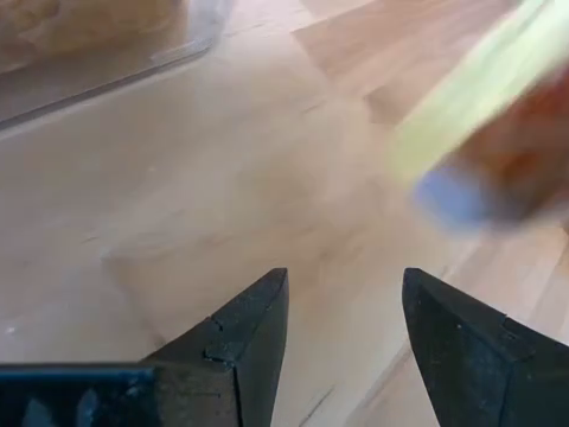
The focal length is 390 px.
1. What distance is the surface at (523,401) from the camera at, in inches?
2.1 inches
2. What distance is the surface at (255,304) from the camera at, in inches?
3.2 inches
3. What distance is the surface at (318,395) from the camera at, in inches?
5.0 inches
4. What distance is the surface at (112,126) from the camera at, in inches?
5.1 inches
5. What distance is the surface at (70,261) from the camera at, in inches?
4.4 inches
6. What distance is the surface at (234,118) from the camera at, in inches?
5.9 inches
